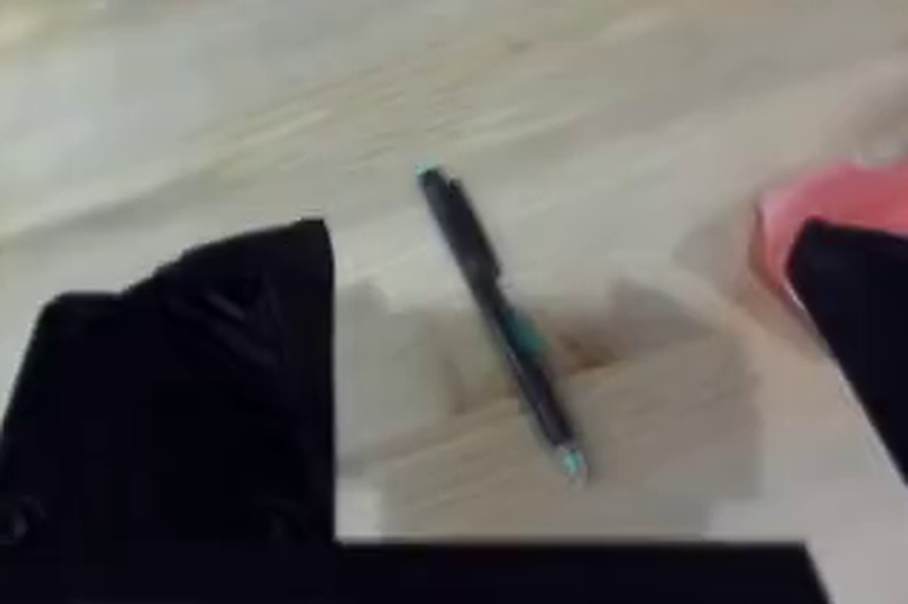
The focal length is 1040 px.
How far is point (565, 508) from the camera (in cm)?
43.1
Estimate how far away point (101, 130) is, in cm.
48.8
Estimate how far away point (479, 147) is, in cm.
46.9
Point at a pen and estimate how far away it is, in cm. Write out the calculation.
Position in the image: (502, 322)
Endpoints: (433, 168), (583, 480)
Apparent span = √((583 - 433)² + (480 - 168)²) = 346 px
Real span ≈ 14.5 cm
Distance = focal length × real span / apparent span = 1040 × 14.5 / 346 = 43.6 cm
